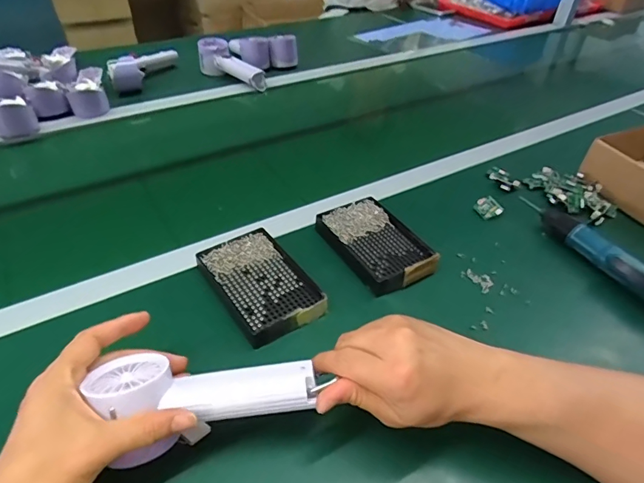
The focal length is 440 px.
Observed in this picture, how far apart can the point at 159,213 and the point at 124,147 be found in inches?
12.10

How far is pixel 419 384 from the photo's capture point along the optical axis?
305mm

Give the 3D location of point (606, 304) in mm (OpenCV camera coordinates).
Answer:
(322, 71, 492)

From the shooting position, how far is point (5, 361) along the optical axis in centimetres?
41.8

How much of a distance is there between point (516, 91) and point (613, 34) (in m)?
0.807

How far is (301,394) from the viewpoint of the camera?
1.070ft

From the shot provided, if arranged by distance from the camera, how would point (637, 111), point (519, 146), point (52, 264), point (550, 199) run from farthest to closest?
point (637, 111), point (519, 146), point (550, 199), point (52, 264)

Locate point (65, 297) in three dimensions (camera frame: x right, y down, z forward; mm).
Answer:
(-270, 59, 459)

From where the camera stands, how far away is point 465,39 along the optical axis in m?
1.354

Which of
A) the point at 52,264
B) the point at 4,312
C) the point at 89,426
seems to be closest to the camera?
the point at 89,426

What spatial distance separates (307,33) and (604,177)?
52.18 inches

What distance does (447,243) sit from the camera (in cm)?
55.2

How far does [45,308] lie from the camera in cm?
44.8

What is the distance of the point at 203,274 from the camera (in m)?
0.483

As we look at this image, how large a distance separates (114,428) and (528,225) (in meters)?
0.533

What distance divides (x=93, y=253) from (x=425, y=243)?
1.350 ft

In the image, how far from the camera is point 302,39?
168.4cm

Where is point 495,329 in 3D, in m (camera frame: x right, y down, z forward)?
(0.184, 0.093, 0.462)

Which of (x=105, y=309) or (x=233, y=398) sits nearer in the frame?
(x=233, y=398)

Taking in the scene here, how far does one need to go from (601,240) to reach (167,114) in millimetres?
807

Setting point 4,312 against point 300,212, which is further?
point 300,212

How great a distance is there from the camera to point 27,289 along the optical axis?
1.671 feet

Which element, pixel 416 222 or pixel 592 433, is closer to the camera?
pixel 592 433
